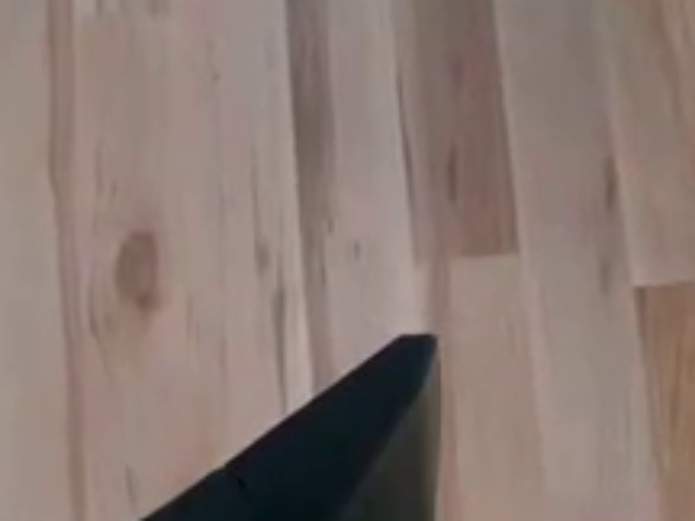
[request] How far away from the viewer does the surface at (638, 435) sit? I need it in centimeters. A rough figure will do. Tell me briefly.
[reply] About 41 cm from the camera.
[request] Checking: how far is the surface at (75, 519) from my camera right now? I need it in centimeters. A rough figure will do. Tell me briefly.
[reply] It's about 43 cm away.
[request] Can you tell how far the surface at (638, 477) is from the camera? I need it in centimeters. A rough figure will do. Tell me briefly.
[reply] 41 cm from the camera.
